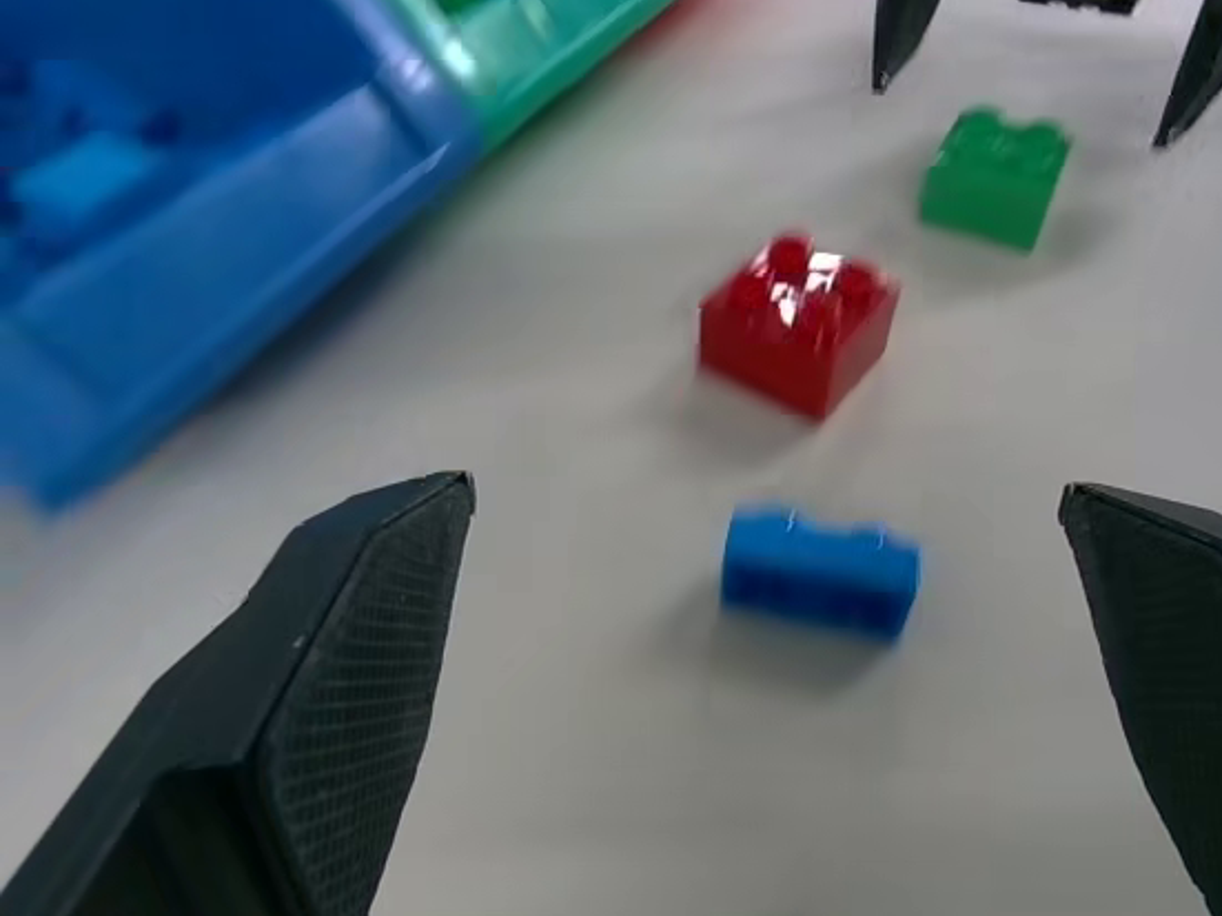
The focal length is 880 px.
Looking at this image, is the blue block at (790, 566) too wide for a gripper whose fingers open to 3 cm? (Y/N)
N
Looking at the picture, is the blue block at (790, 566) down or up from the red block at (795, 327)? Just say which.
down
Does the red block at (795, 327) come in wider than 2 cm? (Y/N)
Y
